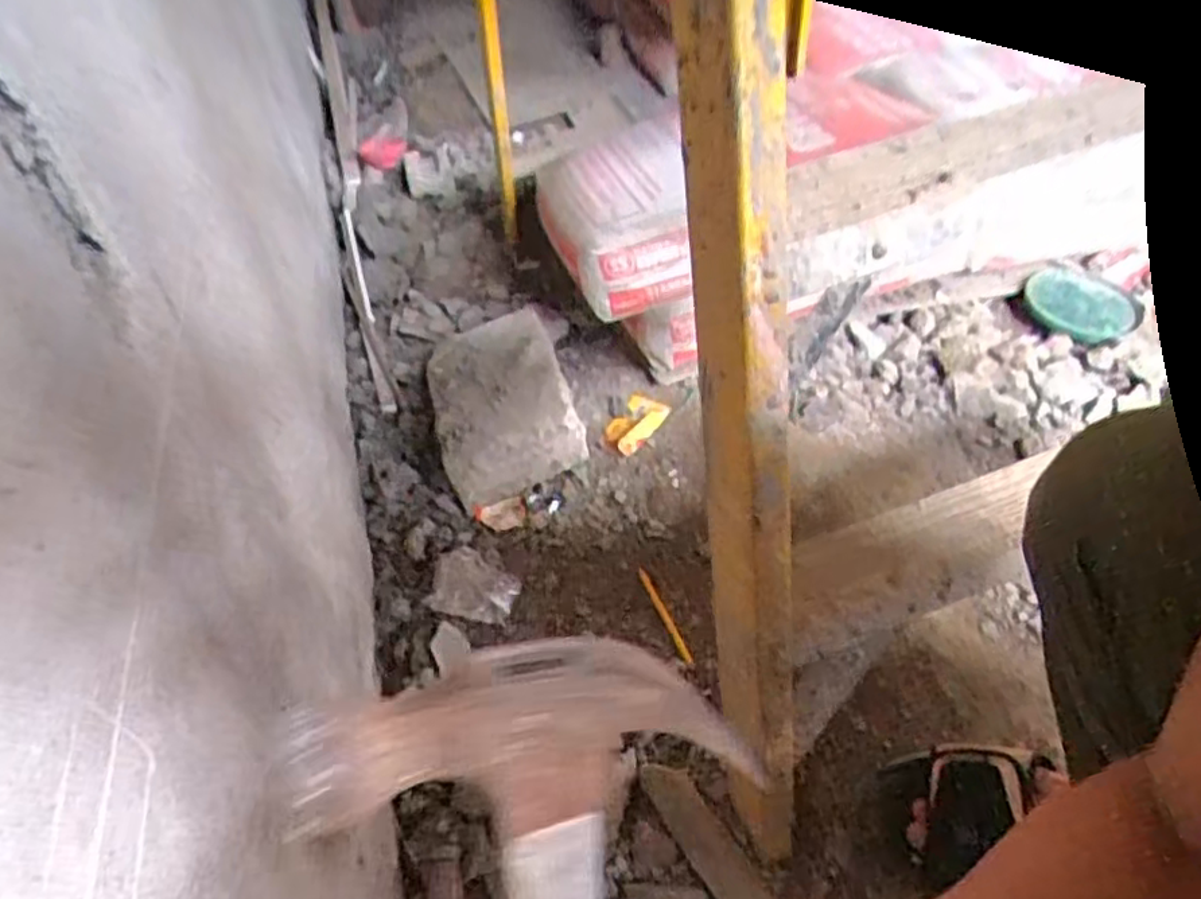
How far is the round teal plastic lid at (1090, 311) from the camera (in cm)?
123.6
